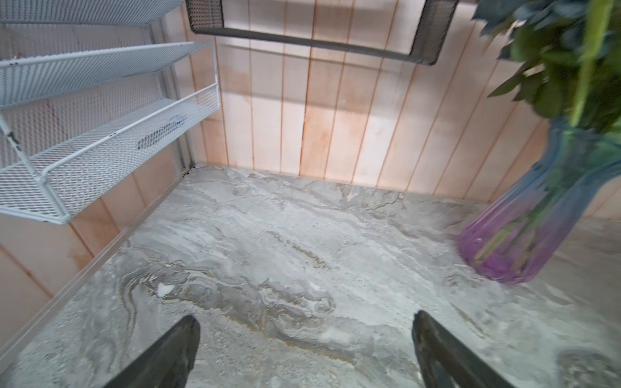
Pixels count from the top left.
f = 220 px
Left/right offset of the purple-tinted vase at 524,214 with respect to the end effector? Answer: right by 29.3 centimetres
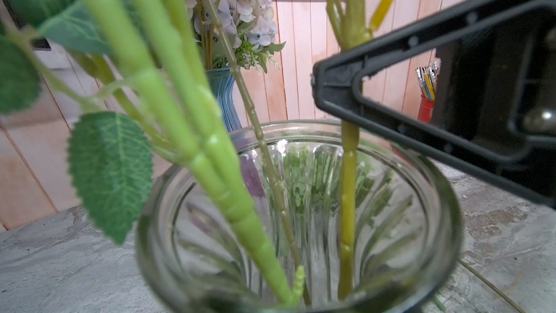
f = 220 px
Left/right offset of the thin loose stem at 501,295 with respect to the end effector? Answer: right by 22.1 centimetres
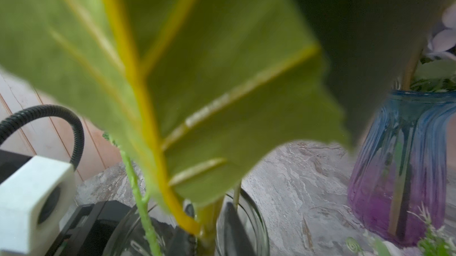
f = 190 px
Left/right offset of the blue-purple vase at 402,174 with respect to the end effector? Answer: right by 25.8 centimetres
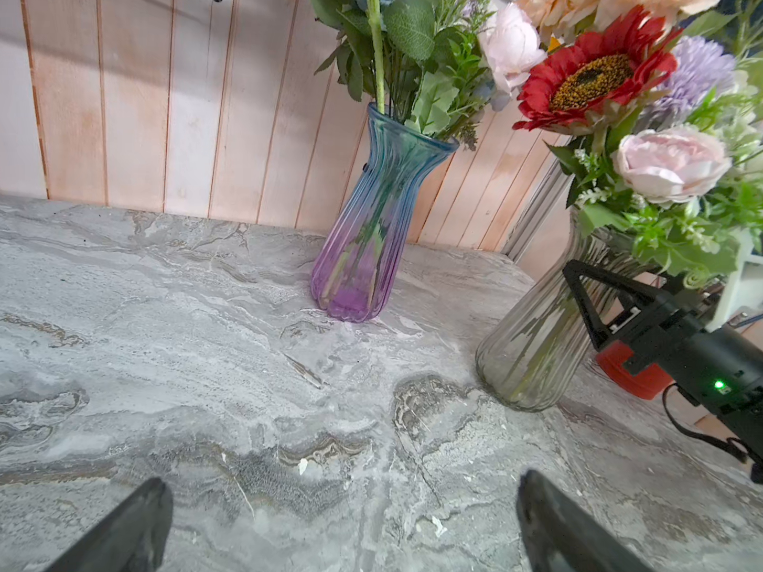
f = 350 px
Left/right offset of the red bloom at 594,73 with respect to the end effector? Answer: right by 16.8 centimetres
